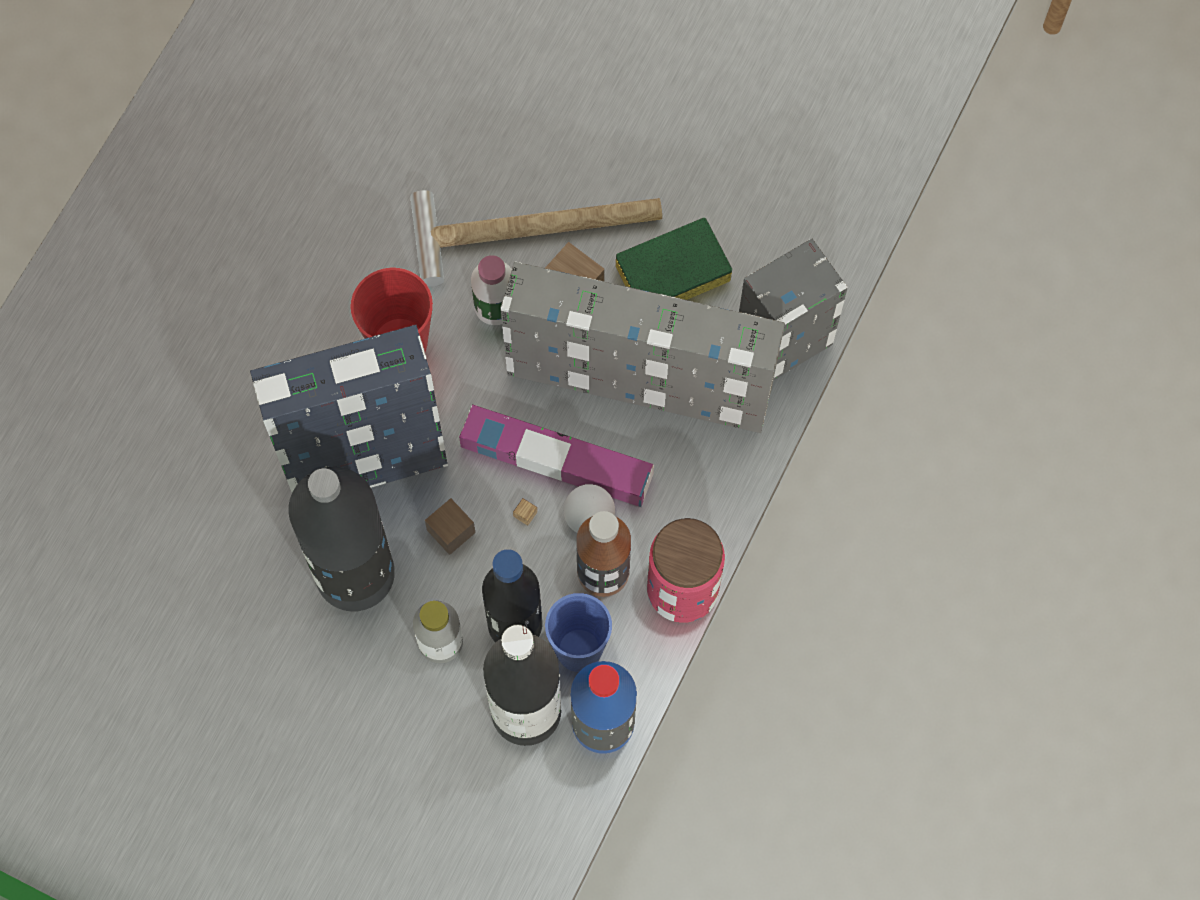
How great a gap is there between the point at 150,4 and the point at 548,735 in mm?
1591

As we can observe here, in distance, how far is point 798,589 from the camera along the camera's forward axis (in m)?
3.201

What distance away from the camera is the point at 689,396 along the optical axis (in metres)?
2.513

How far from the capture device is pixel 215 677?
247.2 centimetres

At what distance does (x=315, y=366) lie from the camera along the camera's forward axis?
2.288 meters

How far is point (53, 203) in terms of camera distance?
3.397 meters

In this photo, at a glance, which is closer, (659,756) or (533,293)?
(533,293)

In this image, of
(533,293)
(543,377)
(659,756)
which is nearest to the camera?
(533,293)

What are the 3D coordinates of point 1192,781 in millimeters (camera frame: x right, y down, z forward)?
(809, 453, 3112)

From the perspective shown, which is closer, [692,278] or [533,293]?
[533,293]

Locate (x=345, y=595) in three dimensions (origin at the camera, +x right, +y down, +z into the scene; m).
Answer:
(-0.272, 0.156, 2.436)

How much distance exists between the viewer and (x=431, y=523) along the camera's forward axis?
2490mm

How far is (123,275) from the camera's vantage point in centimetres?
263.0

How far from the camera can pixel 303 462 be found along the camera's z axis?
240.9 cm

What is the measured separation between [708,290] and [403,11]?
0.515 m

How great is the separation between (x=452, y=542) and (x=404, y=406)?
0.682 ft

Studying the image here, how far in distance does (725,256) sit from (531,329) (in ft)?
0.942
